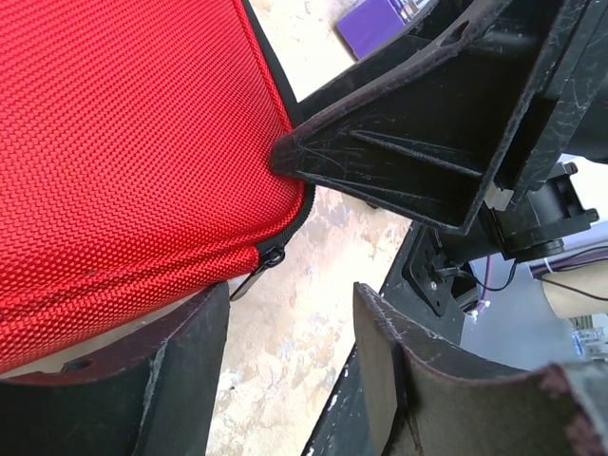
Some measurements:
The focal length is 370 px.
| the spot at x=407, y=281 camera range | 0.382m |
| more remote of the spot at x=79, y=87 and the spot at x=529, y=283 | the spot at x=529, y=283 |
| the spot at x=420, y=284 depth value | 0.382m |
| distance from camera to the spot at x=360, y=66 | 0.172m |
| sensor-to-spot at x=157, y=115 distance | 0.122m |
